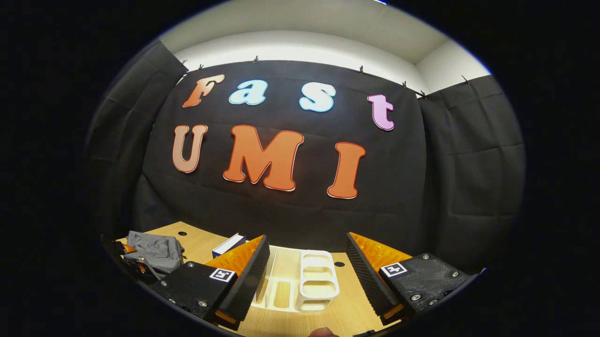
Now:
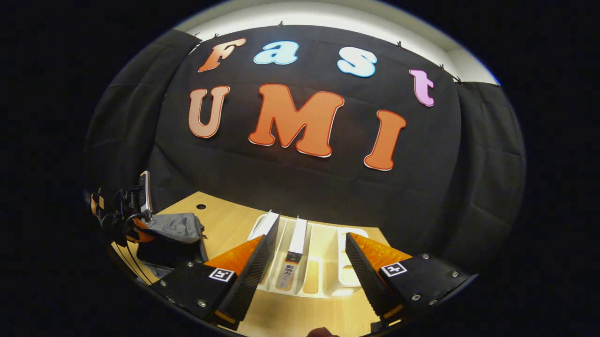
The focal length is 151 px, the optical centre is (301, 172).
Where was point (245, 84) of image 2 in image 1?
[220, 124]
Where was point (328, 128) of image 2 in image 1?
[291, 164]
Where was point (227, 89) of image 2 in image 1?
[205, 128]
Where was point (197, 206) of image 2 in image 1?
[178, 232]
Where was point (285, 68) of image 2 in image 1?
[255, 108]
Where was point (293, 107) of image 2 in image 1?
[260, 147]
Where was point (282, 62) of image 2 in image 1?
[252, 102]
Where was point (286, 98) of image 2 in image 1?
[254, 138]
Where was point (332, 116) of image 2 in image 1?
[293, 153]
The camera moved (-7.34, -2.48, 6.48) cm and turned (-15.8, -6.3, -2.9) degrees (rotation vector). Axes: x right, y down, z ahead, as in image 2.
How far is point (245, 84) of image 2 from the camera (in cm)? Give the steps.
Match in image 1: (220, 124)
Lens distortion: too large to triangulate
Depth by eye ≈ 53.7 cm
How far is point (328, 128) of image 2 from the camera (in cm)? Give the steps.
Match in image 1: (291, 164)
Lens distortion: too large to triangulate
Depth by eye ≈ 56.6 cm
